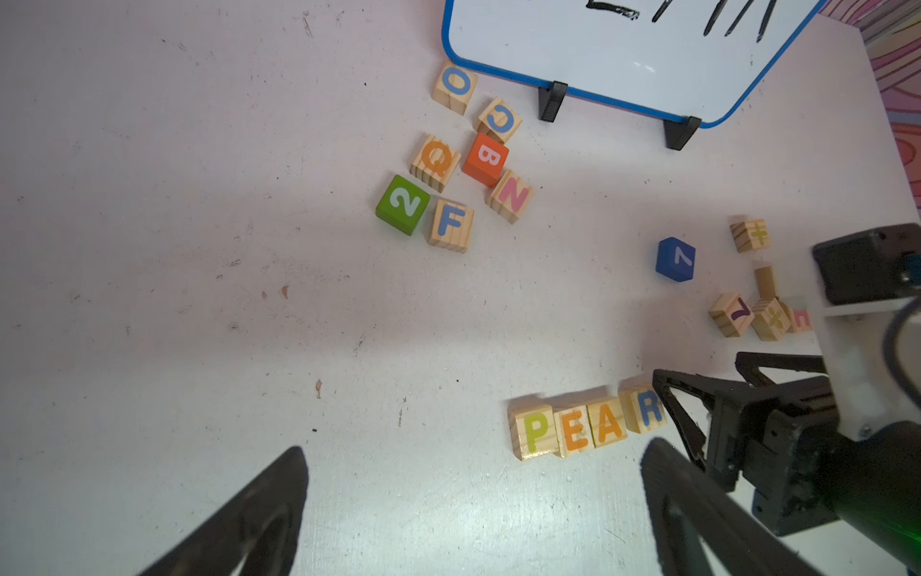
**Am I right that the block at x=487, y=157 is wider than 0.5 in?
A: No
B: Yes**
B

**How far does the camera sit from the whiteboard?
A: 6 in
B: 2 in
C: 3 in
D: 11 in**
D

